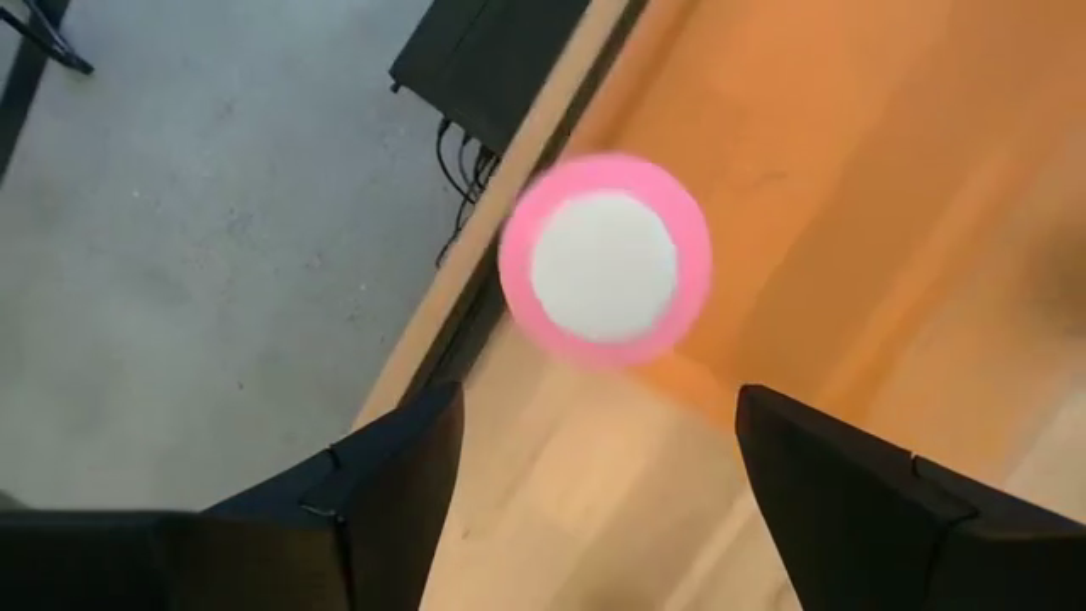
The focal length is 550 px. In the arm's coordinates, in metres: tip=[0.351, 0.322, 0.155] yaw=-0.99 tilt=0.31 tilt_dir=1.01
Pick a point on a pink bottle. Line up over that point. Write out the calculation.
Pink bottle: at (604, 257)
Spot straight below the gripper: (613, 328)
Offset right in the image ≈ 0.001 m
Offset up in the image ≈ 0.029 m
Image right, in the arm's axes = (cos(yaw), sin(yaw)) = (cos(-0.99), sin(-0.99)) = (0.549, -0.836)
Image up, in the arm's axes = (-sin(yaw), cos(yaw)) = (0.836, 0.549)
Move = offset right × image right + offset up × image up = 0.001 × (0.549, -0.836) + 0.029 × (0.836, 0.549) = (0.025, 0.015) m
Goal = tip + move = (0.351, 0.322) + (0.025, 0.015) = (0.376, 0.337) m
Distance to move = √(0.025² + 0.015²) = 0.029 m
Lined up before the move (within 0.02 m)? 0.029 ≥ 0.02, so no
